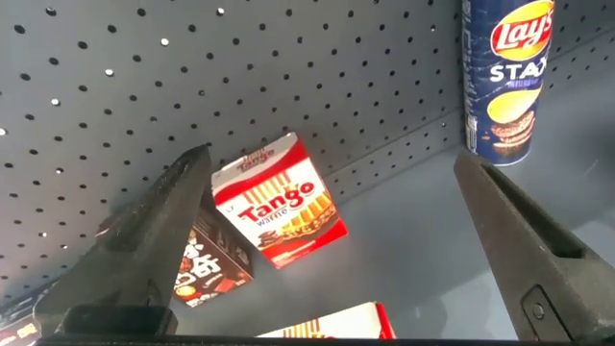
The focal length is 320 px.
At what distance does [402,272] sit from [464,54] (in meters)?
0.226

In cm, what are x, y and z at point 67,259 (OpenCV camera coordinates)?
(-27.0, 9.4, 35.4)

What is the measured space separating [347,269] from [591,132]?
0.321 meters

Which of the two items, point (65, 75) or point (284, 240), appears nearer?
point (65, 75)

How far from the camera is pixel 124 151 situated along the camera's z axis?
0.974 feet

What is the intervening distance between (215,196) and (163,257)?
0.217 metres

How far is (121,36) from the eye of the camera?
23.8cm

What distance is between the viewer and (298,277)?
36.6 cm

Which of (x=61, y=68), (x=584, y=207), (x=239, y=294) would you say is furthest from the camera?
(x=239, y=294)

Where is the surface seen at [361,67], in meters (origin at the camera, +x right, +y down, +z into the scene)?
(0.055, -0.106, 0.311)

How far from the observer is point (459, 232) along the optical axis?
1.097 feet

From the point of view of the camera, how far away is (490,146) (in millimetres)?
350

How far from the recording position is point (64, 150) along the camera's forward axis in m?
0.280

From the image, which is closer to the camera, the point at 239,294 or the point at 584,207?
the point at 584,207

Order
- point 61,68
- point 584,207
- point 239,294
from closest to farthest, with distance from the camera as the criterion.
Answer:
point 61,68 → point 584,207 → point 239,294

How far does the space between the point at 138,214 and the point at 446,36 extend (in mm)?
328

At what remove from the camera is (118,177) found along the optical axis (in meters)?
0.311

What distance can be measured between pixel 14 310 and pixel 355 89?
449 millimetres

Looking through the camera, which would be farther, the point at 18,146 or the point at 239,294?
the point at 239,294

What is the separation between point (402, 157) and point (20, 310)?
0.474 meters

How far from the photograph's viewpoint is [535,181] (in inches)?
13.36

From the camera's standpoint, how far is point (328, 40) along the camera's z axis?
11.26 inches

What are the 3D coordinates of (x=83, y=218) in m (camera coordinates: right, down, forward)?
(-0.233, 0.045, 0.327)
